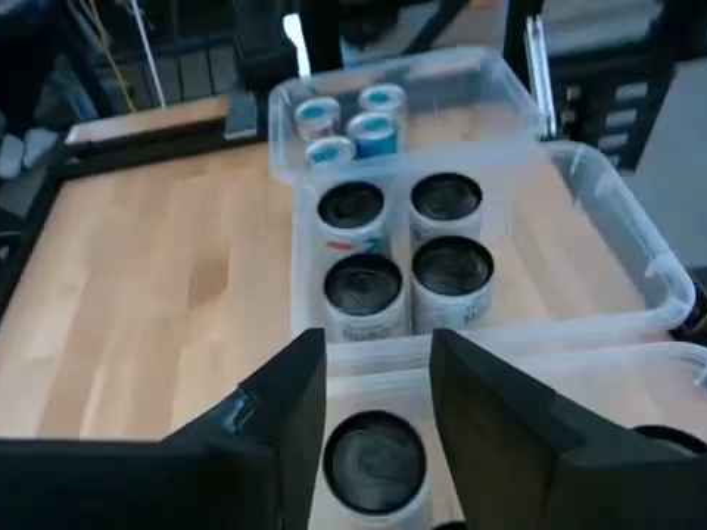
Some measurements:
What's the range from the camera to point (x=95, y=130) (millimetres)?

849 millimetres or so.

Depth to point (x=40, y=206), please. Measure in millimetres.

About 683 millimetres.

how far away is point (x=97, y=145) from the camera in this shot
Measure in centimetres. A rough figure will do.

I'd estimate 78 centimetres.

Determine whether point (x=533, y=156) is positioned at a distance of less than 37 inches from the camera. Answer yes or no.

yes

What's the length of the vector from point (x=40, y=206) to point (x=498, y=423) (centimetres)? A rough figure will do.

About 80 centimetres, straight-line.

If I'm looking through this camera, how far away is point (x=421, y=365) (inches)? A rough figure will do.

Roughly 12 inches from the viewpoint.

